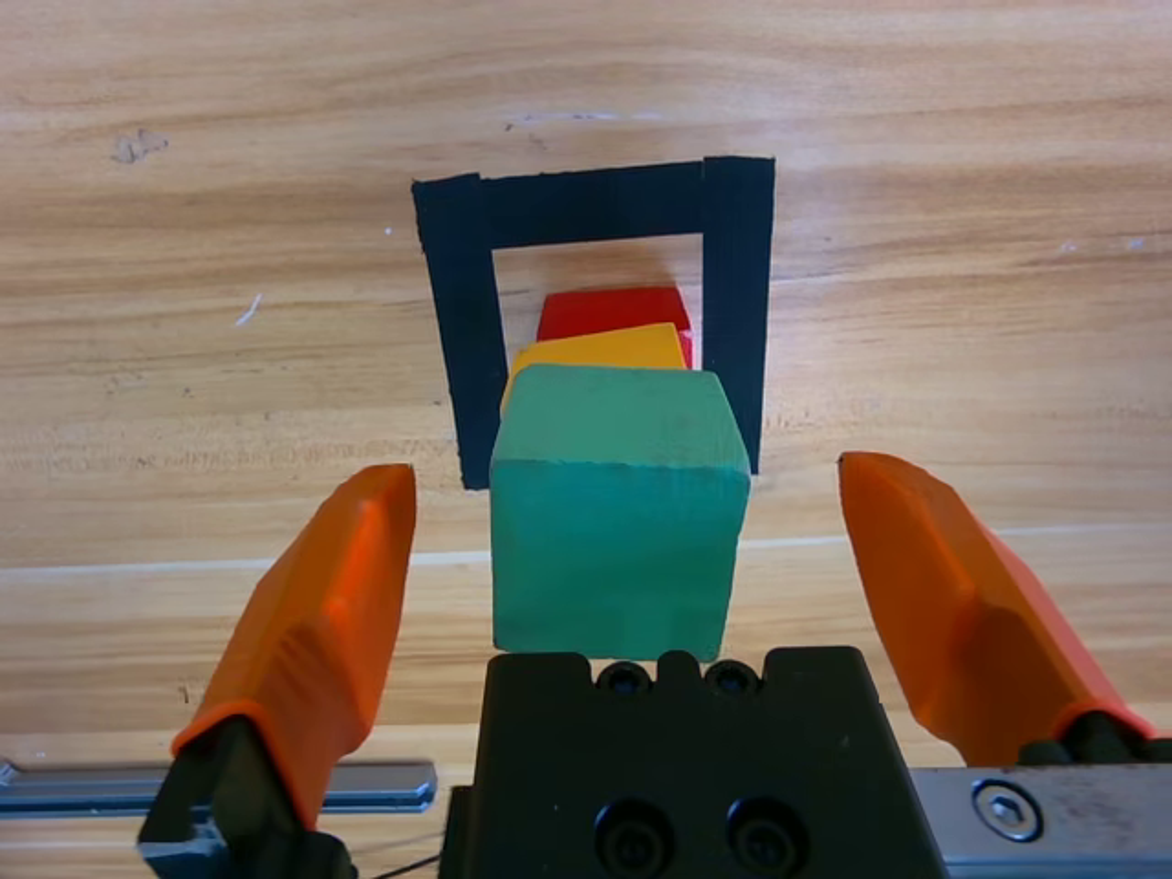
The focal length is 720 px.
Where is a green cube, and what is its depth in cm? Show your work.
Position in the image: (619, 466)
Edge pixels: (491, 507), (742, 518)
Size in the image = √((742 − 491)² + (518 − 507)²) = 251 px
True size ≈ 3.9 cm
Depth = focal length × true size / size in the image = 720 × 3.9 / 251 = 11.2 cm
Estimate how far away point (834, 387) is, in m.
0.23
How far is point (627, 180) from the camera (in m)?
0.20
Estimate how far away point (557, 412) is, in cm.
12.3
